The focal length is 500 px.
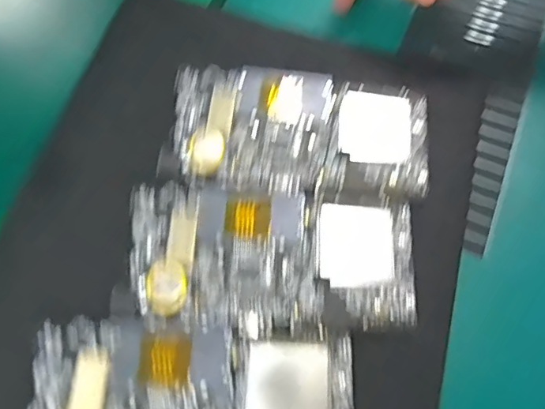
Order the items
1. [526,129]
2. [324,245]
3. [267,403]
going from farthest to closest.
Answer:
[526,129], [324,245], [267,403]

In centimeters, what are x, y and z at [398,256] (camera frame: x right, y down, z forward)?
(7.0, 2.8, 27.8)

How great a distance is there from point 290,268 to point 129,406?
101mm

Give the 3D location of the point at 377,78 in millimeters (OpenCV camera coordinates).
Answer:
(72, -87, 336)

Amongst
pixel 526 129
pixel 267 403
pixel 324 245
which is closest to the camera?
pixel 267 403

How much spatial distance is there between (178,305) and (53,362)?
6.3cm

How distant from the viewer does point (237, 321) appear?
10.60 inches

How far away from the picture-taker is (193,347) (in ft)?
0.867

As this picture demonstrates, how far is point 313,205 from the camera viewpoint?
288 millimetres

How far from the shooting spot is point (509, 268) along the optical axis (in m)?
0.286

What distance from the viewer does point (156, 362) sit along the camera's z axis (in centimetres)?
26.1

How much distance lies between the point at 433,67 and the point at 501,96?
9.4cm

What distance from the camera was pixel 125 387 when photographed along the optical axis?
258mm

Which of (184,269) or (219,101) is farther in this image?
(219,101)

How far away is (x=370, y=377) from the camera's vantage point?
26.3 centimetres

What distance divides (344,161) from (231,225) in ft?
0.250

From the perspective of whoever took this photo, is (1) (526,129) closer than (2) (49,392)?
No

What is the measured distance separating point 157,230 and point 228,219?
39mm

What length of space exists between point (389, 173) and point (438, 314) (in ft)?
0.272

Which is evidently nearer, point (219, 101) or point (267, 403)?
point (267, 403)

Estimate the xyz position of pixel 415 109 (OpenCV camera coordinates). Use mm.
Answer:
(91, -60, 307)

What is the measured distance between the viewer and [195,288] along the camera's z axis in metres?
0.274

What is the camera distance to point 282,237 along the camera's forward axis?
28.2cm
